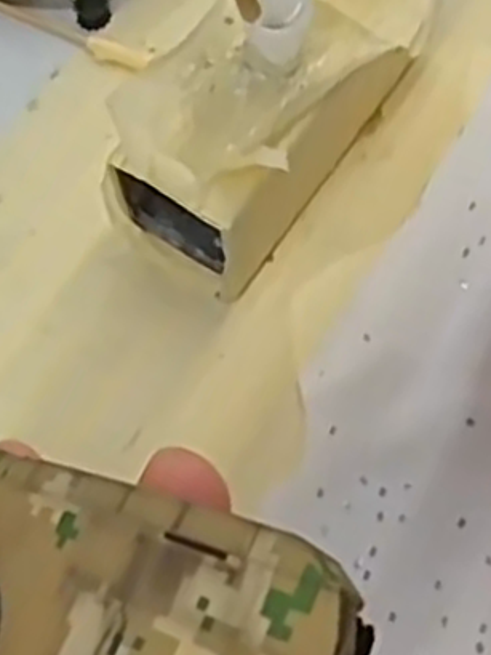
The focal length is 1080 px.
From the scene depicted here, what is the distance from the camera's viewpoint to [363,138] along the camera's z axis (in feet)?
0.813

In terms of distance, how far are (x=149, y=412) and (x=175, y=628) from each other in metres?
0.121

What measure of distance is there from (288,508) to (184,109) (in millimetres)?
80

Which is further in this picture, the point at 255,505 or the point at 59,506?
the point at 255,505

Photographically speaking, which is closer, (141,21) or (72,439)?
(72,439)

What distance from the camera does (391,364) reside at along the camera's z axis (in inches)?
8.86

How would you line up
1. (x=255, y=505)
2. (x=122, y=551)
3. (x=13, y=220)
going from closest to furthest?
(x=122, y=551) → (x=255, y=505) → (x=13, y=220)

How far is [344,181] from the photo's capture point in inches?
9.60

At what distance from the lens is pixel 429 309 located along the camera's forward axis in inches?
9.00

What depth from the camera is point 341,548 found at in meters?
0.212

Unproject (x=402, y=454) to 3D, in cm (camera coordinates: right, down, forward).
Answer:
(3.1, 2.4, 21.8)

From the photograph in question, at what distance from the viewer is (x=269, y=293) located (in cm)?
23.2

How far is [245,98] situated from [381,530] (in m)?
0.088

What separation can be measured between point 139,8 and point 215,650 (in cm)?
19.8

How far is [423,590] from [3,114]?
5.58 inches

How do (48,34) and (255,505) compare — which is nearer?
(255,505)

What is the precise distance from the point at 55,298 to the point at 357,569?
84mm

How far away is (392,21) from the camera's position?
0.718 feet

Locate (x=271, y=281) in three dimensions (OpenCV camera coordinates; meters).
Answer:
(0.006, -0.010, 0.233)

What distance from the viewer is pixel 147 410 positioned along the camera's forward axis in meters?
0.225

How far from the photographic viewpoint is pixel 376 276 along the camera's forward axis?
232 millimetres

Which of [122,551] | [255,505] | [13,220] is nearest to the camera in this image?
[122,551]

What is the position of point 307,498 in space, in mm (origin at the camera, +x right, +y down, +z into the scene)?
(12, 33, 215)
